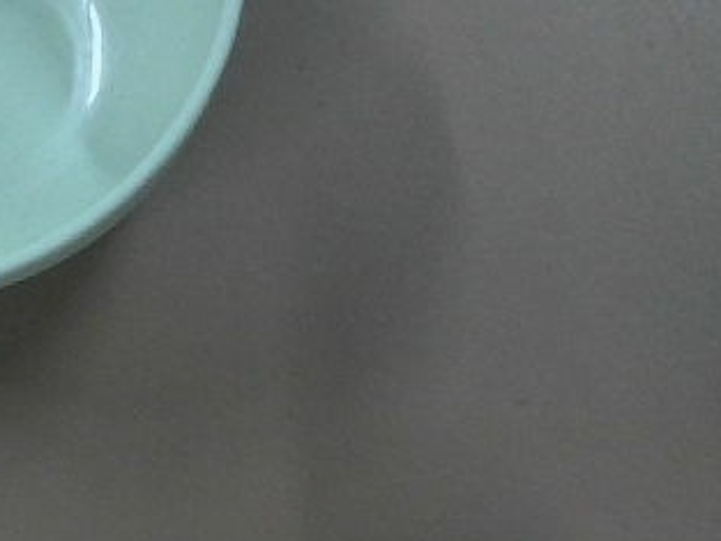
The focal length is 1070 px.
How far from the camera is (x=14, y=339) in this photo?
22.3 centimetres

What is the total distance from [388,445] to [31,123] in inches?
4.10

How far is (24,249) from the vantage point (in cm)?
17.3

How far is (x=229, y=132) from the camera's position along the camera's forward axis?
0.240 meters

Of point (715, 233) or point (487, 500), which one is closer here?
point (487, 500)

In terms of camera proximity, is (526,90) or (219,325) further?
(526,90)

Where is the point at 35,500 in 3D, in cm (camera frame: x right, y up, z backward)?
(-6.7, -4.8, -21.5)

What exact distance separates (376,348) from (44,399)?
0.234 feet

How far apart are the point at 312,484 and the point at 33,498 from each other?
0.058m

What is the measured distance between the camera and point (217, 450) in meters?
0.222

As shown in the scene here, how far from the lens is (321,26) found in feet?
0.821

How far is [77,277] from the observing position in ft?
0.746

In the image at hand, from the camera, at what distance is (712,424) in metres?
0.238

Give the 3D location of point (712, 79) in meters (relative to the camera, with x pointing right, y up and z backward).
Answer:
(0.081, 0.044, -0.261)

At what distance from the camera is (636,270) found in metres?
0.245

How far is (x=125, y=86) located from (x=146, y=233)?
0.032 m

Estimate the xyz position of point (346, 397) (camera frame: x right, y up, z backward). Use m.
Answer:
(-0.003, -0.027, -0.228)

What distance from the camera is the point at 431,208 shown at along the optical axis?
241 millimetres

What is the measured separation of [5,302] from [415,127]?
3.91 inches

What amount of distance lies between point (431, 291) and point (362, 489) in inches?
1.78

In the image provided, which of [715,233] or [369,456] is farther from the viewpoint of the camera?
[715,233]
